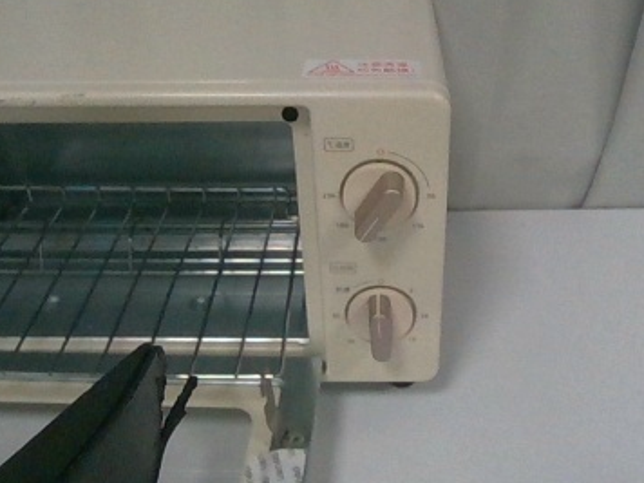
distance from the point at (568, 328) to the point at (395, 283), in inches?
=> 6.9 in
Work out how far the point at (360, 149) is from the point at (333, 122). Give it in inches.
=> 0.7 in
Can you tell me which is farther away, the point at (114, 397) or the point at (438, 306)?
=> the point at (438, 306)
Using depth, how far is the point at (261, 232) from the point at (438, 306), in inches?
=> 7.1 in
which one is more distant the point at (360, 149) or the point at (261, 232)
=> the point at (261, 232)
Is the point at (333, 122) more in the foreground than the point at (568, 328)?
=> yes
